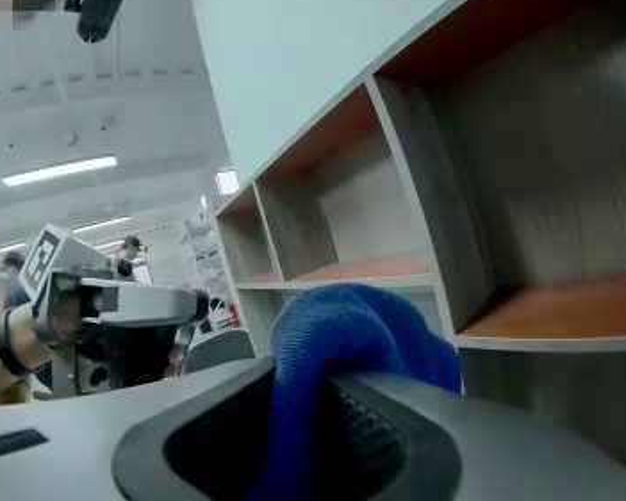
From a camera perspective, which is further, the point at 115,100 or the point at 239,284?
the point at 115,100

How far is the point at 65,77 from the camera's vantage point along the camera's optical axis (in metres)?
1.398

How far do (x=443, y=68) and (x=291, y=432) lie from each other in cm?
34.1

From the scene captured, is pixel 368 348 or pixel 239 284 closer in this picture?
pixel 368 348

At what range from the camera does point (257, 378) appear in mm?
90

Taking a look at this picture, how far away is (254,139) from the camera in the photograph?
0.722m

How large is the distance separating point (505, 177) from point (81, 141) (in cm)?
353.2

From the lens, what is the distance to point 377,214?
44.9 cm

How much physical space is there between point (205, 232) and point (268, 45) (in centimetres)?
418.4

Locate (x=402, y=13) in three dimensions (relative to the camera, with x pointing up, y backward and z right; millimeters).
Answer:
(332, -290, 133)

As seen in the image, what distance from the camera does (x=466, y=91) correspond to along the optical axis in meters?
0.273

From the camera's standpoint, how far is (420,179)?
24.5cm

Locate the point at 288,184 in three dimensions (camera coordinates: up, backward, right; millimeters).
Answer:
(132, -524, -50)

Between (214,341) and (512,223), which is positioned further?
(214,341)

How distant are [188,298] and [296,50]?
546 millimetres

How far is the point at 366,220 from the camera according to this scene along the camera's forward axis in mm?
472

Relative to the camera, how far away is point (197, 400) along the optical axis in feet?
0.238

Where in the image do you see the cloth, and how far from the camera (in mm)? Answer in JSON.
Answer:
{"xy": [339, 346], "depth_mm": 103}
